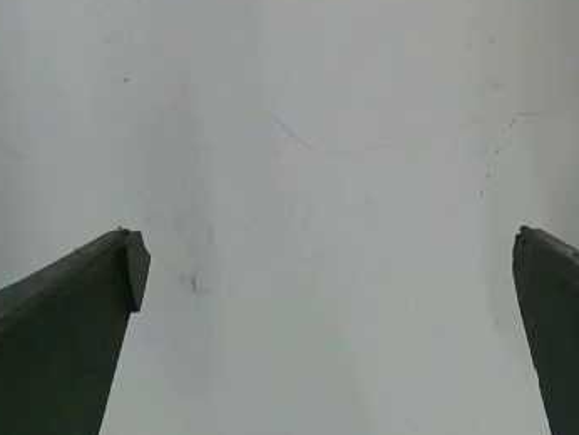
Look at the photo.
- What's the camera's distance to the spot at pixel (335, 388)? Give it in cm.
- Maybe 36.2 centimetres.
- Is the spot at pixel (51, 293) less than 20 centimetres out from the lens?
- Yes
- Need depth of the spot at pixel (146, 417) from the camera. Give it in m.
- Roughly 0.368 metres from the viewpoint.
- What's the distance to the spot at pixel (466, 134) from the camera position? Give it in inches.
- About 14.6 inches from the camera.
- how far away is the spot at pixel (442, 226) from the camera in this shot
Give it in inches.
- Roughly 14.4 inches.
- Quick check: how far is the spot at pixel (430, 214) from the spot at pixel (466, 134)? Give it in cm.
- About 5.1 centimetres, straight-line.
